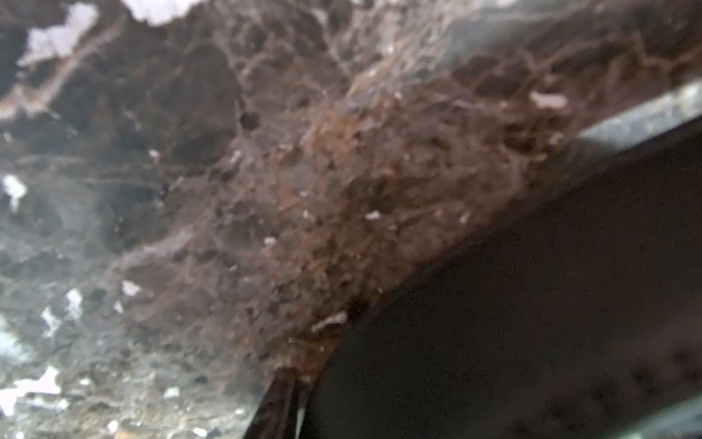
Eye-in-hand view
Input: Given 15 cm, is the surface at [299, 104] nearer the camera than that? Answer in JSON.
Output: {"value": true}
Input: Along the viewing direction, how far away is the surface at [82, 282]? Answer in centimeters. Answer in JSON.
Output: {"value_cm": 8.2}
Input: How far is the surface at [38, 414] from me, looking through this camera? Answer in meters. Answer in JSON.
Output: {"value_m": 0.100}
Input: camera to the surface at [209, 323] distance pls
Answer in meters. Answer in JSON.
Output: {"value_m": 0.086}
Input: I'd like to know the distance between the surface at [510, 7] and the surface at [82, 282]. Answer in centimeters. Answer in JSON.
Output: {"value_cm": 8.9}
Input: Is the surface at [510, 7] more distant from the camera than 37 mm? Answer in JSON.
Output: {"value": true}
